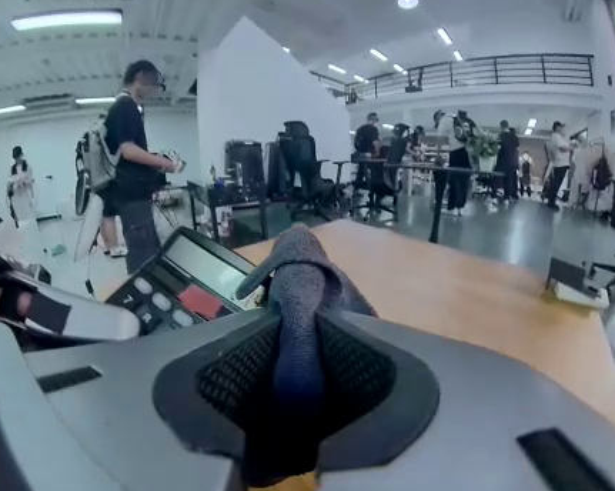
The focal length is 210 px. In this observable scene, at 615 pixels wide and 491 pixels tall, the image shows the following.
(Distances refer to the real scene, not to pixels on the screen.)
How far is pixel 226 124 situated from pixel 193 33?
57.25 inches

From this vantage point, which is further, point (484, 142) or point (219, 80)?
point (219, 80)

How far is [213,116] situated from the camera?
8.487 ft

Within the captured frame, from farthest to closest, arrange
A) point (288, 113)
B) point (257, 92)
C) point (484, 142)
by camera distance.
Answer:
point (288, 113) > point (257, 92) > point (484, 142)

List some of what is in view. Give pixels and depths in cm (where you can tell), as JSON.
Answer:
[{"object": "cloth", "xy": [296, 316]}, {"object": "calculator", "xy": [183, 281], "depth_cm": 16.3}]

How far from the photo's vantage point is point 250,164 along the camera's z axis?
3089 millimetres

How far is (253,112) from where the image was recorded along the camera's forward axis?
3.04m

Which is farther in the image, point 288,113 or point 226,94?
point 288,113

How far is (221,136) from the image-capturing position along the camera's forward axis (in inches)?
109.44

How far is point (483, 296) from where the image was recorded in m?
0.46

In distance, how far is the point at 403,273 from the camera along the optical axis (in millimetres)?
588

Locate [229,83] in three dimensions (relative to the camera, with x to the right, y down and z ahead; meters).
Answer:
(-1.205, -2.416, 2.566)

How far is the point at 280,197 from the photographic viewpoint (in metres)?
3.64

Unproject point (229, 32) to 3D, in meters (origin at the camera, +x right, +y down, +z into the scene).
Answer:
(-0.962, -2.537, 1.730)

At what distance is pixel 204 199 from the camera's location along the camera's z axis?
1598 mm

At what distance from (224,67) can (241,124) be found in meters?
0.94

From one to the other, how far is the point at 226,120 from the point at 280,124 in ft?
3.66

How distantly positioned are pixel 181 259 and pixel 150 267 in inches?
1.11
